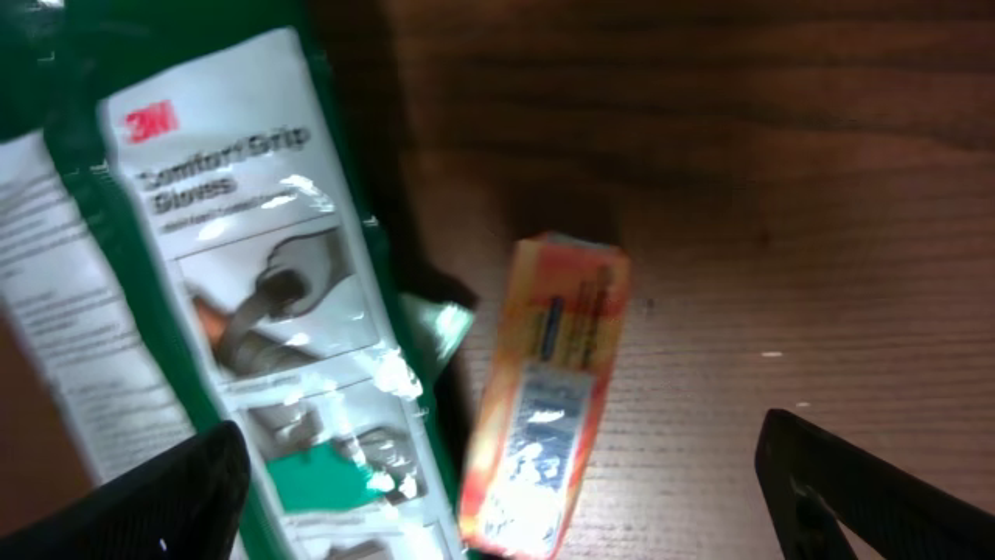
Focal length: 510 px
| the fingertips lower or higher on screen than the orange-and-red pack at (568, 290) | lower |
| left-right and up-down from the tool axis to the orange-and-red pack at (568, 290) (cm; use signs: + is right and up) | +1.6, +2.3 |
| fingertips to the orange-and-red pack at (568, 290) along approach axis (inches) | 1.0 |
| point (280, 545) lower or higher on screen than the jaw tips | lower |
